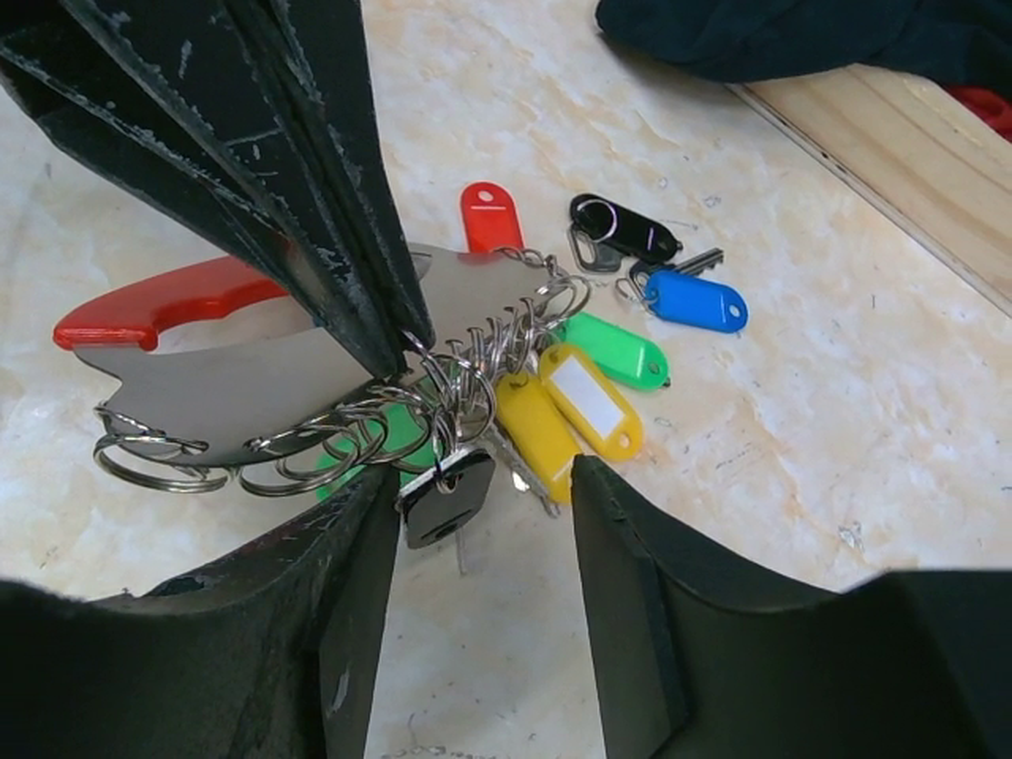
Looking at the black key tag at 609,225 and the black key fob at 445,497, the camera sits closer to the black key fob.
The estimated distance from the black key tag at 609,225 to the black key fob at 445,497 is 16.1 centimeters.
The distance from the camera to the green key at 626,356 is 23.2 centimeters.
